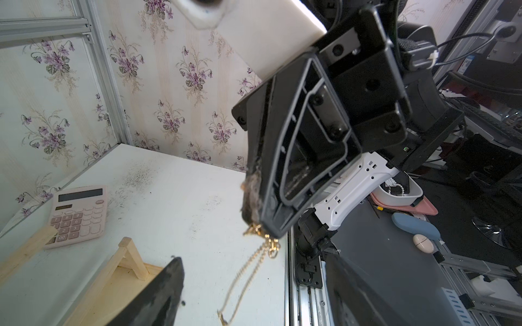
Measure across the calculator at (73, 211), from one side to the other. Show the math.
True size: about 15.2 cm
Edge pixels: (70, 188), (78, 242)
Apparent size = sqrt((78 - 70)^2 + (242 - 188)^2) = 55 px
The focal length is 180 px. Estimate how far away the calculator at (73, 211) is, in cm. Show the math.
Depth = focal length * true size / apparent size = 180 * 15.2 / 55 = 49.7 cm
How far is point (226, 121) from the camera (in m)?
0.71
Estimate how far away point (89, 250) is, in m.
0.45
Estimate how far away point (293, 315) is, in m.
0.43
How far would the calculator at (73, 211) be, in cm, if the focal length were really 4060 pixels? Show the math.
Depth = focal length * true size / apparent size = 4060 * 15.2 / 55 = 1122.0 cm
